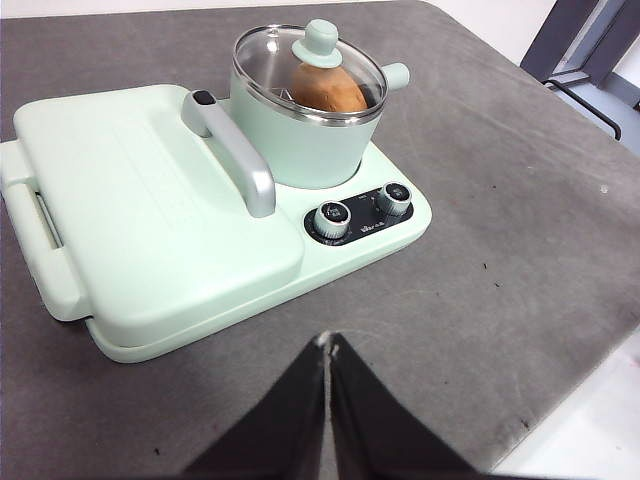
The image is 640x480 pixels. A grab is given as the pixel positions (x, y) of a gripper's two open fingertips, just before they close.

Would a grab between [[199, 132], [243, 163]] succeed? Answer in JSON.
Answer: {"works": false, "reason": "too_narrow"}

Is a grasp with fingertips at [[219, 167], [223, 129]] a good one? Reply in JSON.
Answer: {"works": false, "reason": "too_narrow"}

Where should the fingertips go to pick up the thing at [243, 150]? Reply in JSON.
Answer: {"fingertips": [[208, 188], [281, 175]]}

